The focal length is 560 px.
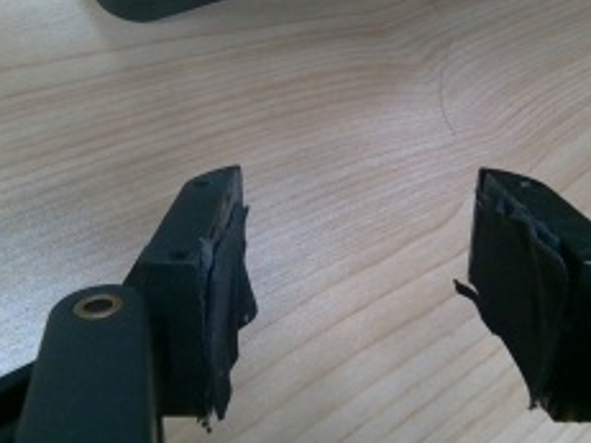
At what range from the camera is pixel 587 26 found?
0.222 meters

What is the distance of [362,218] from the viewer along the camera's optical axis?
15.8 cm

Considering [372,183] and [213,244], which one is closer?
[213,244]

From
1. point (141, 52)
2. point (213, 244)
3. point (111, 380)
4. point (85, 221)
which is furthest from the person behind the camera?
point (141, 52)

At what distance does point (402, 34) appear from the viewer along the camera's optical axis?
7.48 inches

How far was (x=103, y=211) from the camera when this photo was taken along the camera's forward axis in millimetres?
138

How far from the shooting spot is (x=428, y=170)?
17.1cm

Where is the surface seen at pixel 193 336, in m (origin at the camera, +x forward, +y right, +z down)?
(0.076, -0.014, 0.015)

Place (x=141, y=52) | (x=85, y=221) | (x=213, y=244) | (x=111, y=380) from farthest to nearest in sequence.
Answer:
1. (x=141, y=52)
2. (x=85, y=221)
3. (x=213, y=244)
4. (x=111, y=380)

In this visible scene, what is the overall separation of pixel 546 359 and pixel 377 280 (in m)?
0.075

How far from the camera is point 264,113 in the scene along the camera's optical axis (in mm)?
162

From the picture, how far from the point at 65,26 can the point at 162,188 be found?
2.19 inches

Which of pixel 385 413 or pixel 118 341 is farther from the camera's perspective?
pixel 385 413

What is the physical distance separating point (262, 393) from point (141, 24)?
0.109m

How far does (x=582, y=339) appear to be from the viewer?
0.242 ft

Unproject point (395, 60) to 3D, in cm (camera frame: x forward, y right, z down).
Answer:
(18.4, 3.4, -5.4)

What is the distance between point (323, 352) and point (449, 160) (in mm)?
75

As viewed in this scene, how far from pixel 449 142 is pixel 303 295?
0.073m

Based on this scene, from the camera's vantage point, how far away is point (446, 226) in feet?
0.540

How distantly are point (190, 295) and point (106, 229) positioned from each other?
70 mm

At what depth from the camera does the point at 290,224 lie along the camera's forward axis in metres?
0.151

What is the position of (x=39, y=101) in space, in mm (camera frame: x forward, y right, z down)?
(144, -66, -31)

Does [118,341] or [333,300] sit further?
[333,300]
